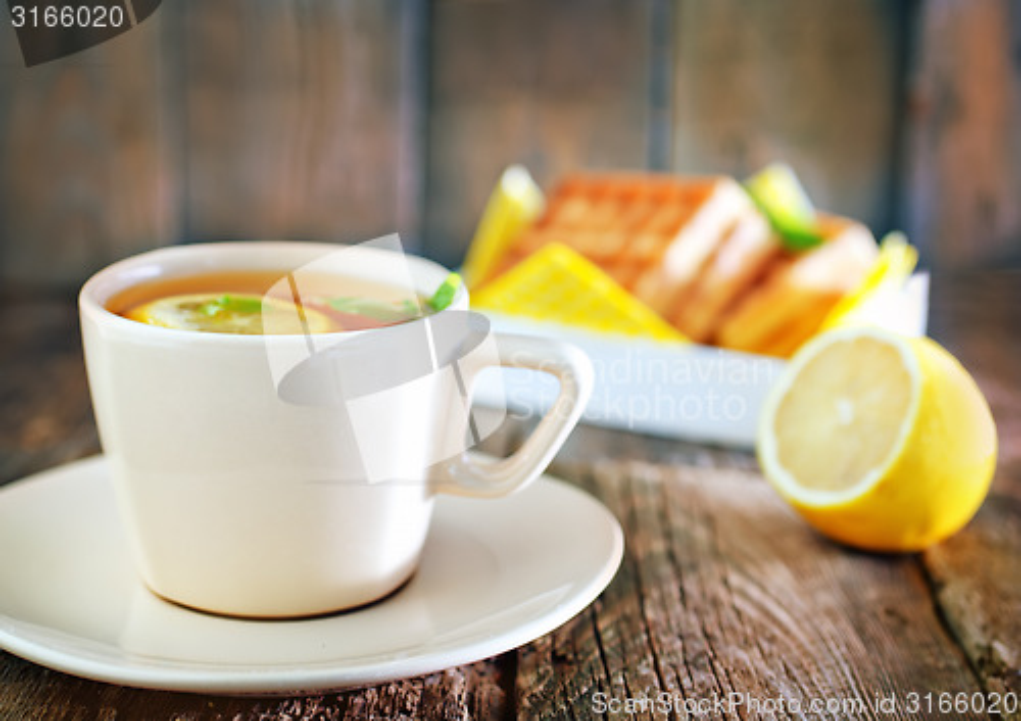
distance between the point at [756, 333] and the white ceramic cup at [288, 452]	0.301 m
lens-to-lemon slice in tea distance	0.390 m
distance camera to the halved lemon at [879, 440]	0.468 m
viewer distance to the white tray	0.570 m
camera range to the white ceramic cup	0.373 m
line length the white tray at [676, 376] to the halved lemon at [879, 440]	0.112 m
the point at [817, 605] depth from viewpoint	0.437 m
